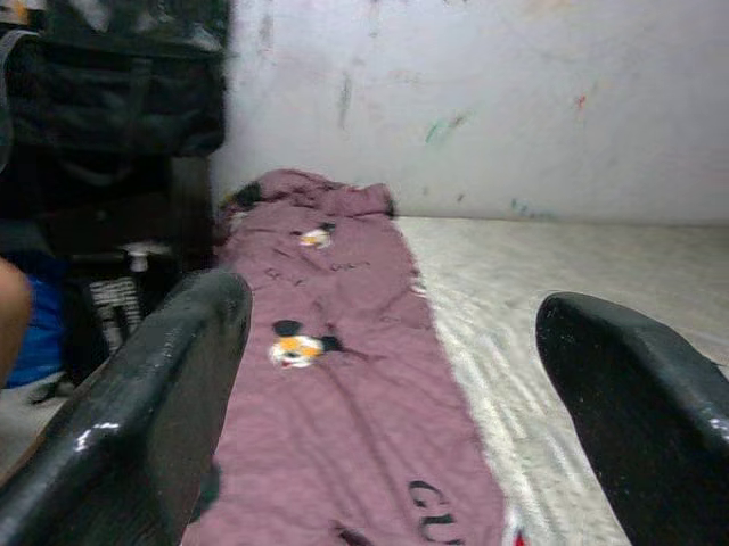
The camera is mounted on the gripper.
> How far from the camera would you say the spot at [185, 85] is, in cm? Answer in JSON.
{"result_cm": 93.1}
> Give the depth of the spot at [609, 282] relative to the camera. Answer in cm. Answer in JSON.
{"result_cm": 114.2}
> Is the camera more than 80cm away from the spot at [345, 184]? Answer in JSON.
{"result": true}
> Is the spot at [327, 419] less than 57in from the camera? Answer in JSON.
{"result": true}
